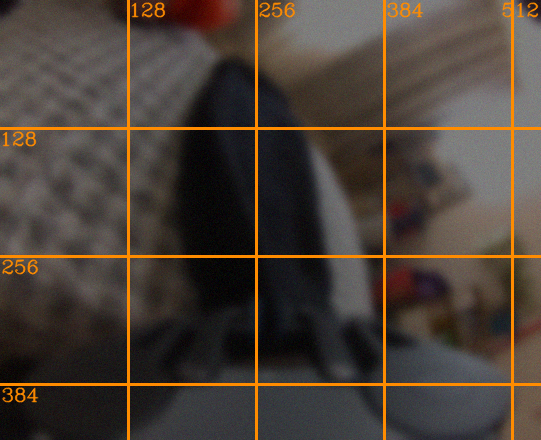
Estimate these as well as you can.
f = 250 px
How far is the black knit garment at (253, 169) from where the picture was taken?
Around 27.2 centimetres.
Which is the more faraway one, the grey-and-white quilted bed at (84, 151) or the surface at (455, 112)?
I think the surface at (455, 112).
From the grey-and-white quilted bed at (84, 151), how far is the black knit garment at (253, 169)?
Straight line: 18.1 centimetres.
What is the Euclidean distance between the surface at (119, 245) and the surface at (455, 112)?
295.5 centimetres or so.
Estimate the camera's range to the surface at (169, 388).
It's about 5.2 centimetres away.
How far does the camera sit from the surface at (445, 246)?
161.8 centimetres or so.
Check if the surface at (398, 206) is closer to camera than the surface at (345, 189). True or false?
true
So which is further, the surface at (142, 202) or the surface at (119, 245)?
The surface at (142, 202) is the more distant one.
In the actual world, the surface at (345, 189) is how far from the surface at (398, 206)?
Around 63.6 centimetres.
